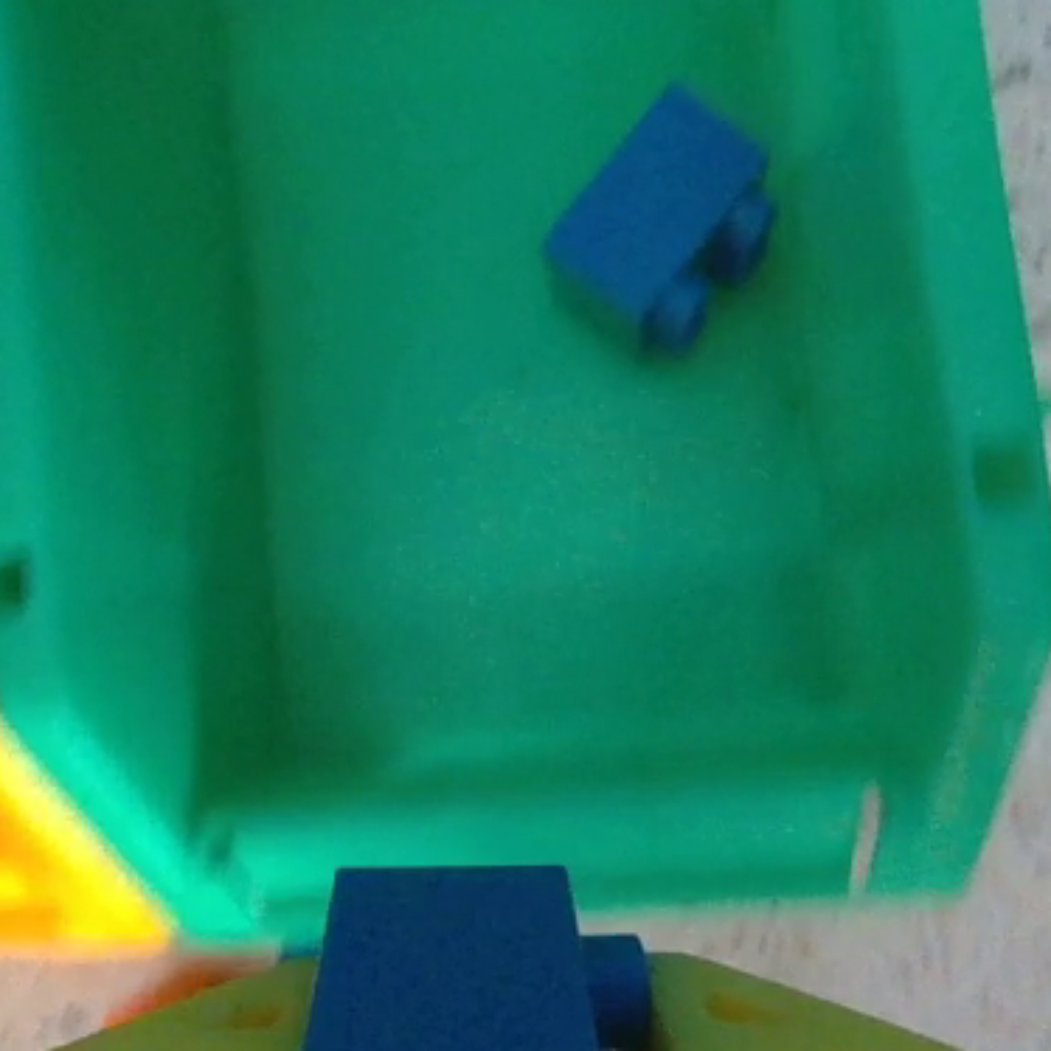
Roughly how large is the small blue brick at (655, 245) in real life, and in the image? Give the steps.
True span ≈ 3.2 cm
Opposite edges: (605, 307), (745, 136)
Span in the image = sqrt((745 - 605)^2 + (307 - 136)^2) = 221 px
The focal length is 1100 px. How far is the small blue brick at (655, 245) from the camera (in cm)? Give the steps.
Depth = focal length * true span / span in the image = 1100 * 3.2 / 221 = 15.9 cm
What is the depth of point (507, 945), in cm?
8.1
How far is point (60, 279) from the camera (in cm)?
13.5
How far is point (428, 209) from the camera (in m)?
0.20
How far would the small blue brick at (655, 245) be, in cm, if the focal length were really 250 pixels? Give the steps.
Depth = focal length * true span / span in the image = 250 * 3.2 / 221 = 3.6 cm
